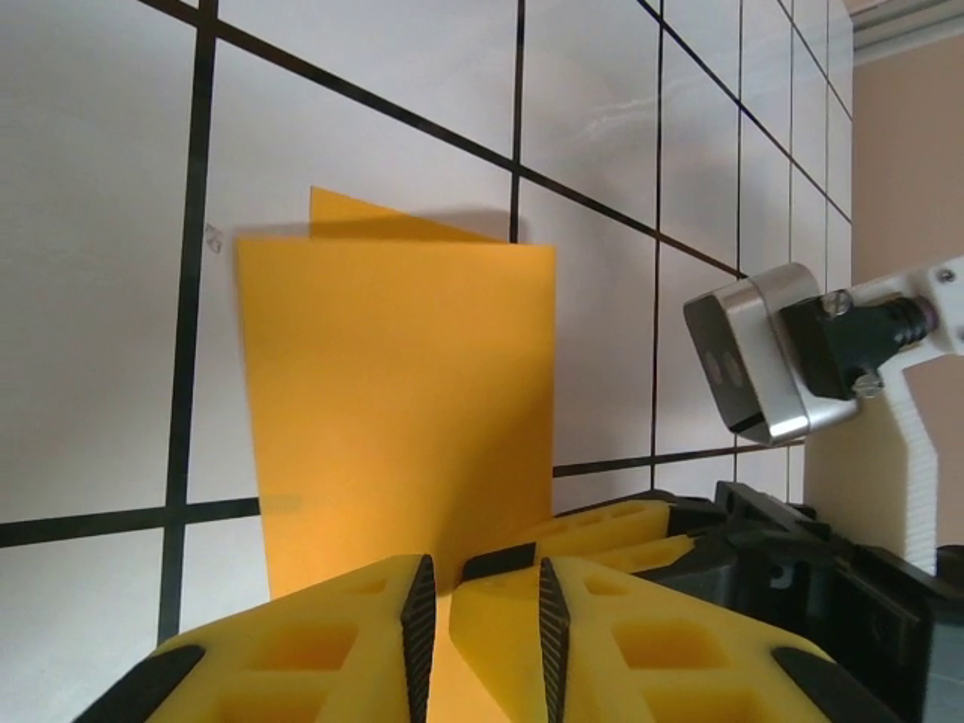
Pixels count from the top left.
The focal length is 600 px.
Measured from the fingertips, the orange-yellow paper at pixel (399, 357) is 76 mm away.
